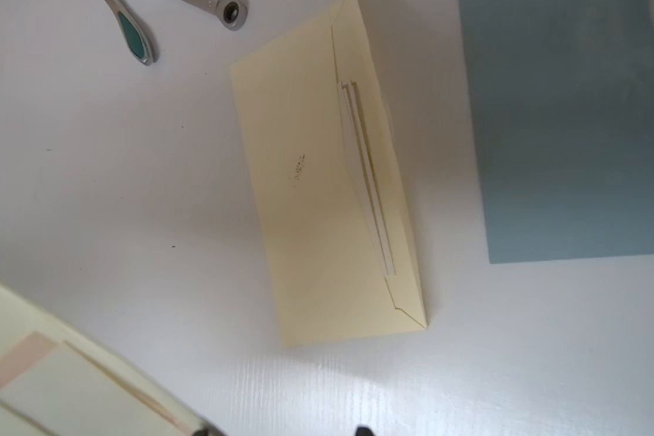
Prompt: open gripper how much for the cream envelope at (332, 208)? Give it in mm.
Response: 111 millimetres

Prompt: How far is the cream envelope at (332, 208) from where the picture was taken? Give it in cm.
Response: 28.2 centimetres

